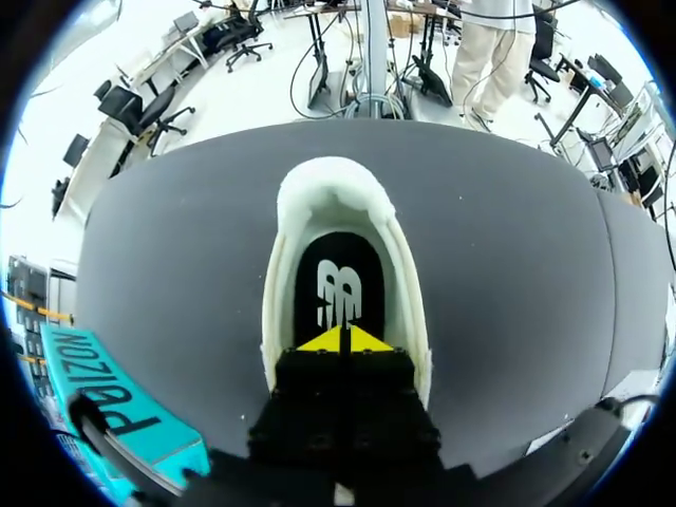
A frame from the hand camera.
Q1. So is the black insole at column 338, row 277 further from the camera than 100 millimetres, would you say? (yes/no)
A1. Yes.

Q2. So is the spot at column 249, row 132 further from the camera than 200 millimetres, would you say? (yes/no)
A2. Yes.

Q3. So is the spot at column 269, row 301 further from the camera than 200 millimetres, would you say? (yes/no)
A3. No.

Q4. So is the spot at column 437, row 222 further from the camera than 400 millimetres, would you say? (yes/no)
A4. No.

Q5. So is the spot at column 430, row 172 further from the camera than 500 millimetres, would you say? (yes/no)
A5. No.

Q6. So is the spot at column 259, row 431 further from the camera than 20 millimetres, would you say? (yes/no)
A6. Yes.

